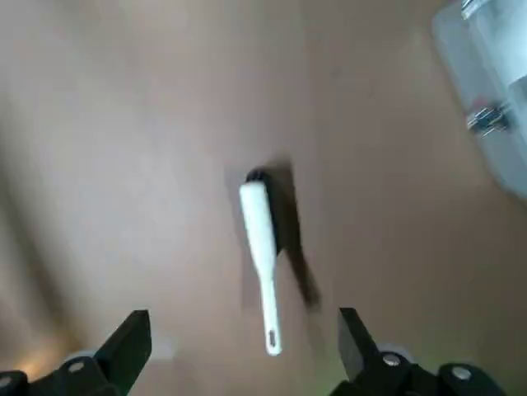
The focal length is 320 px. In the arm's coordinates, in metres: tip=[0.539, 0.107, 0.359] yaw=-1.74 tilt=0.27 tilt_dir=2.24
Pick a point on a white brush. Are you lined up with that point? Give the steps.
White brush: pixel (253, 191)
Spot straight below the gripper: (302, 162)
Gap right in the picture ≈ -0.065 m
Gap up in the picture ≈ -0.032 m
Picture right, in the arm's axes = (cos(yaw), sin(yaw)) = (cos(-1.74), sin(-1.74)) = (-0.168, -0.986)
Picture up, in the arm's axes = (-sin(yaw), cos(yaw)) = (0.986, -0.168)
Move = gap right * picture right + gap up * picture up = -0.065 * (-0.168, -0.986) + (-0.032) * (0.986, -0.168) = (-0.021, 0.069) m
New position = tip + move = (0.539, 0.107) + (-0.021, 0.069) = (0.518, 0.176) m
Length of the move = sqrt((-0.021)^2 + 0.069^2) = 0.072 m
Lined up (within 0.02 m)? 0.072 >= 0.02, so no
